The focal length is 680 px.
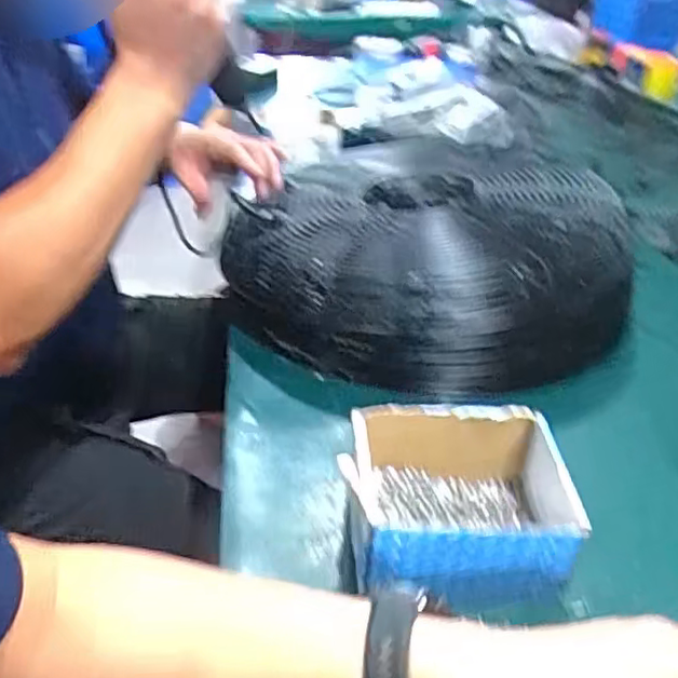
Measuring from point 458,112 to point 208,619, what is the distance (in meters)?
0.908

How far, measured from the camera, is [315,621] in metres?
0.317

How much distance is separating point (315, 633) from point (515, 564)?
0.486 feet

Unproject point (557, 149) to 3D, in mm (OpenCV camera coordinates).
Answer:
(349, -303, 1088)

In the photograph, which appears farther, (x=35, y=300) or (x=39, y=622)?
(x=35, y=300)

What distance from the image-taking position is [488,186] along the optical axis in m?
0.726

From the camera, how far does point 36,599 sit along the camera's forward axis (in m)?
0.314

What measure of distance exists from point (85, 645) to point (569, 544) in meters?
0.267

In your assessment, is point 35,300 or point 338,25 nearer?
point 35,300

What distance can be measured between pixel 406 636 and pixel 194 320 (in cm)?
74.0

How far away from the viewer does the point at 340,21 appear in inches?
94.27

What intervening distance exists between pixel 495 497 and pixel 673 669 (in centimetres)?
21.5

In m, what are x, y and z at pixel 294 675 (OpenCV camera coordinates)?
(-0.021, 0.154, 0.312)

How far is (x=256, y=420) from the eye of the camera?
0.571 meters

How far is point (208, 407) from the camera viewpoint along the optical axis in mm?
1050

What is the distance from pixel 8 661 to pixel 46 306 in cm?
28.1

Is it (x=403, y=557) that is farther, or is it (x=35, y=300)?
(x=35, y=300)

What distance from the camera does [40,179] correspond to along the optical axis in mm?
521

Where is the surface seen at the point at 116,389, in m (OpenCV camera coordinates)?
(-0.326, 0.073, 0.997)

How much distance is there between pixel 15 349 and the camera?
21.07 inches

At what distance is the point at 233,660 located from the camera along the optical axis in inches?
12.49

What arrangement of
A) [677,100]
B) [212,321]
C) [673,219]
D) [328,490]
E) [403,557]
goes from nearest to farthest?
[403,557] → [328,490] → [673,219] → [212,321] → [677,100]

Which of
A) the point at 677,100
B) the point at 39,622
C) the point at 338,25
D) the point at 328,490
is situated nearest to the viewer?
the point at 39,622
